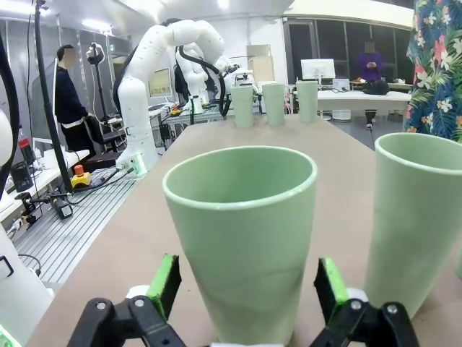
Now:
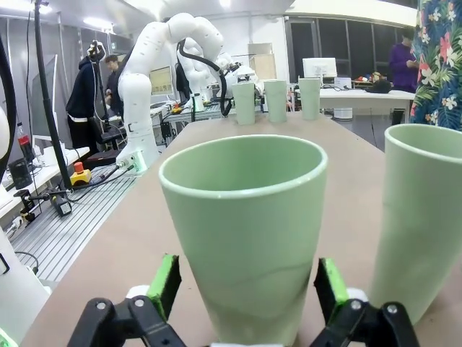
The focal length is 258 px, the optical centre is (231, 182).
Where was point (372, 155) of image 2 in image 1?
[368, 157]
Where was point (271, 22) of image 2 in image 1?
[269, 24]
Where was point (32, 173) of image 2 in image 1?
[32, 175]
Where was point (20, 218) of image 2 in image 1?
[20, 220]
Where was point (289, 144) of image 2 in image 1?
[283, 155]
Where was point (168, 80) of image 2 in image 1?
[167, 82]
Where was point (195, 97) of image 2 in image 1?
[193, 99]
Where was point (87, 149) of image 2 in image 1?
[87, 152]
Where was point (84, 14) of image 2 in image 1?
[82, 16]
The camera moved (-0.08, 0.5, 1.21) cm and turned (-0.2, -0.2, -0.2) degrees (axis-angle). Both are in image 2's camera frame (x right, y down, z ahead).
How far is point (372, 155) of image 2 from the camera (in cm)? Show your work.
Same point in image 1: (368, 157)
Lens distortion: too large to triangulate
Depth by eye ≈ 57.2 cm
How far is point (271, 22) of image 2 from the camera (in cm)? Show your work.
Same point in image 1: (269, 24)
Lens distortion: too large to triangulate
Depth by eye ≈ 484.9 cm
